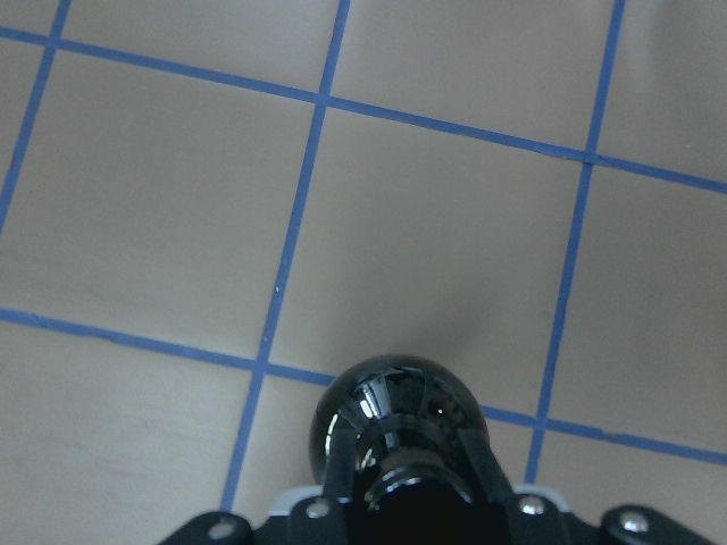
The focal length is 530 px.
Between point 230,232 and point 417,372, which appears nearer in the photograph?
point 417,372

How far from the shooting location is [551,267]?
0.460m

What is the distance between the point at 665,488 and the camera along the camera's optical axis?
1.463 feet

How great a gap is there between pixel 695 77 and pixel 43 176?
59.0 centimetres

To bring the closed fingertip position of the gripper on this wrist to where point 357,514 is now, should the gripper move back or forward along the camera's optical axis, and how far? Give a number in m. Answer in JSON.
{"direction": "back", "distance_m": 0.036}

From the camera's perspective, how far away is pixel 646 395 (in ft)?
1.487

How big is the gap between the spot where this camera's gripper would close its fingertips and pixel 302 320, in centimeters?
29.3

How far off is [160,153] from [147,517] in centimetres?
30.2

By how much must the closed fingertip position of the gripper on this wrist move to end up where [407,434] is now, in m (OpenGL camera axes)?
(0.000, 0.007, -0.006)

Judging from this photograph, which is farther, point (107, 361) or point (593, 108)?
point (593, 108)

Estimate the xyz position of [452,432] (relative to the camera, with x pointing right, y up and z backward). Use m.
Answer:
(0.030, -0.056, -0.185)

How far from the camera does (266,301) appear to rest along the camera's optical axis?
0.445 meters

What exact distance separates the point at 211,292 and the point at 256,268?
1.65 inches

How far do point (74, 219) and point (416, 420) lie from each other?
387 mm

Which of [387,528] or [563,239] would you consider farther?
[563,239]

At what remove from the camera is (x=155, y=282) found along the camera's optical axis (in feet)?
1.451

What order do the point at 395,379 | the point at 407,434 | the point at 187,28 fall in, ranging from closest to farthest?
1. the point at 407,434
2. the point at 395,379
3. the point at 187,28

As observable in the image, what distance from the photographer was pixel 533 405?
447 millimetres

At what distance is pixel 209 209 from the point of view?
0.451m

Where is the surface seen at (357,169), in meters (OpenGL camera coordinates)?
(-0.010, 0.089, -0.461)

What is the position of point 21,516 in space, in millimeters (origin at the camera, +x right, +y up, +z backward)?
(-279, -196, -418)

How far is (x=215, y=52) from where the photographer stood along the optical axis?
1.525 feet

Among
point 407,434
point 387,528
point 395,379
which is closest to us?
point 387,528

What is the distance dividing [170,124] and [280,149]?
0.097 meters

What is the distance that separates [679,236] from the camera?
469mm

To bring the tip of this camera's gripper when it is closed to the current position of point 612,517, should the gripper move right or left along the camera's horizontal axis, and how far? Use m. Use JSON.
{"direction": "right", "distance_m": 0.039}

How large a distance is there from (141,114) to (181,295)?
0.163 metres
